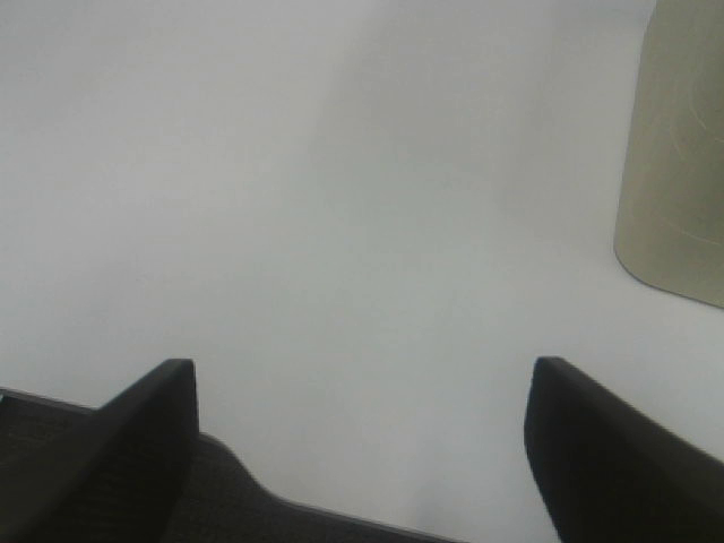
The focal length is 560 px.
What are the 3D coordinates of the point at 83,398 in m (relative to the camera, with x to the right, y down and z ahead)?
(-0.165, 0.087, 0.338)

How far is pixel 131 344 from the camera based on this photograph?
0.357 m

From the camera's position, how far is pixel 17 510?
0.066 m

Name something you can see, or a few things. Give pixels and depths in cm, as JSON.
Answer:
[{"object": "beige rounded container", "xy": [679, 158], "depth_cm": 30.9}]

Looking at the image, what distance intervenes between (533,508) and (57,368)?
11.40 inches

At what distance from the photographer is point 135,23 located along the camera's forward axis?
53.1 centimetres

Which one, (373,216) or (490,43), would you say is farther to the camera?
(490,43)

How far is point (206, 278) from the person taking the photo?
0.384m

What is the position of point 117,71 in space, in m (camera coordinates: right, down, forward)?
(-0.212, -0.156, 0.493)

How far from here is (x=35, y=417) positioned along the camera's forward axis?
13.05 inches

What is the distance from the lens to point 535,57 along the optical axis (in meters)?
0.519

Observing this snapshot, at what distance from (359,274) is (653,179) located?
0.627 ft

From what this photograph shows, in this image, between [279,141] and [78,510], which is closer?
[78,510]

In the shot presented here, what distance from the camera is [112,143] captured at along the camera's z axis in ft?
1.471

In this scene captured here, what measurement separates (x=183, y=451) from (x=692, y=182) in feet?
0.978

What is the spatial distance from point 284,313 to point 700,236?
254 mm

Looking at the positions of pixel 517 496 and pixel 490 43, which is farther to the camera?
pixel 490 43

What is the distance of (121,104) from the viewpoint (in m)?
0.472
